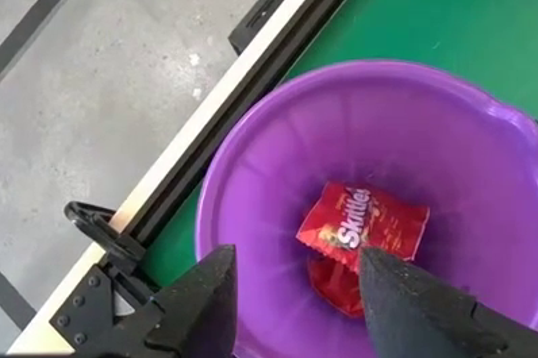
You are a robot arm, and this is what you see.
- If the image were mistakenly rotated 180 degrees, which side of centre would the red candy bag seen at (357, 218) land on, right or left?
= left
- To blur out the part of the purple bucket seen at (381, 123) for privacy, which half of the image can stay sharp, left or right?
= left
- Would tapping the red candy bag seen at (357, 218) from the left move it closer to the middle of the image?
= no
